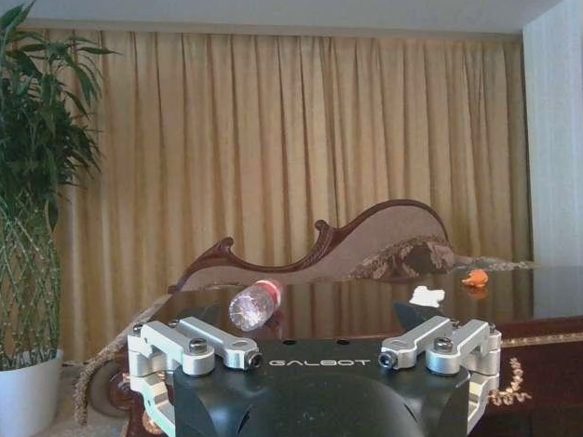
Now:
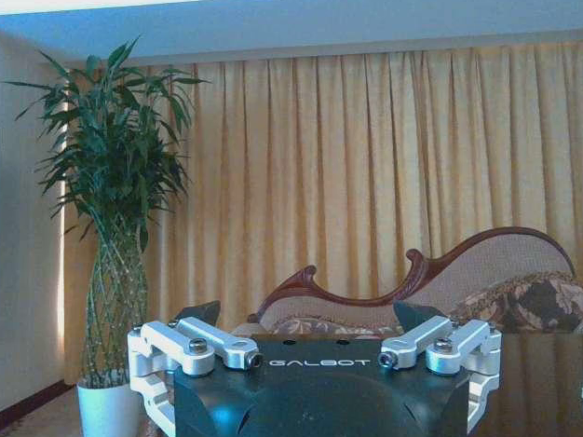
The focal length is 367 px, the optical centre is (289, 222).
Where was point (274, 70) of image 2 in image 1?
[188, 45]
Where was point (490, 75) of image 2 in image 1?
[387, 65]
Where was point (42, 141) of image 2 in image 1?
out of view
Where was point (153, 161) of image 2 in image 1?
[60, 135]
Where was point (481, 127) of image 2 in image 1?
[379, 111]
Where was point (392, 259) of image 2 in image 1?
[303, 229]
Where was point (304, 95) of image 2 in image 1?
[219, 72]
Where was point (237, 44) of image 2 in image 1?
[148, 15]
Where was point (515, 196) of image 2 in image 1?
[407, 173]
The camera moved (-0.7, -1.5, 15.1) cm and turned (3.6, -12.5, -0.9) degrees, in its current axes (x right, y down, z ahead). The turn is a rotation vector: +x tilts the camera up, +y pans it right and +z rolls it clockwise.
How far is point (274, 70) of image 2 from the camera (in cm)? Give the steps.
In image 1: (188, 45)
Lens distortion: small
With the camera's turn undone = (188, 45) rotated by (-3.6, 12.5, 0.9) degrees = (274, 77)
Shift in y = 77 - 70 = 7 px, too small to triangulate
Depth by eye ≈ 262.0 cm
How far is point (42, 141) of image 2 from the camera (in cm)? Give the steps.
In image 1: out of view, so can't triangulate
Depth by eye ≈ 245.8 cm
